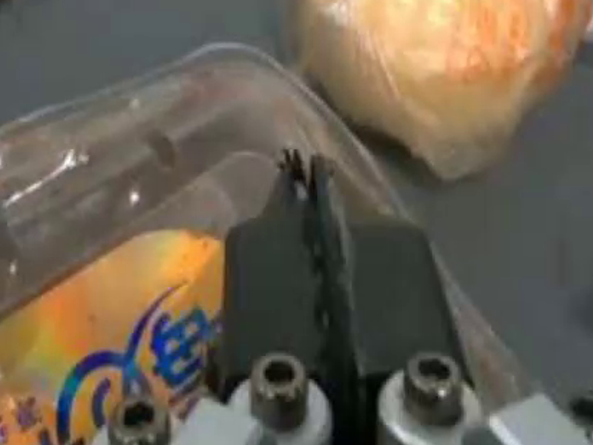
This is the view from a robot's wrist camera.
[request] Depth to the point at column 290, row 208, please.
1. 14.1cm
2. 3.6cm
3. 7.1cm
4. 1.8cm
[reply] 1.
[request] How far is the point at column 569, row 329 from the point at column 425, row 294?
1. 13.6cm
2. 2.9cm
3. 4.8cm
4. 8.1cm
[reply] 4.
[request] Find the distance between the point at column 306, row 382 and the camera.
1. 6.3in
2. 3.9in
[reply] 2.
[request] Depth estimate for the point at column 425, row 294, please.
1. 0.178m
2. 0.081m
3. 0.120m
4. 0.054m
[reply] 3.
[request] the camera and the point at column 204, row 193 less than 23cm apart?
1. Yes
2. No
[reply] 1.
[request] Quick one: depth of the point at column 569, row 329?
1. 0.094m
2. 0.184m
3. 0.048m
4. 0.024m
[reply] 2.
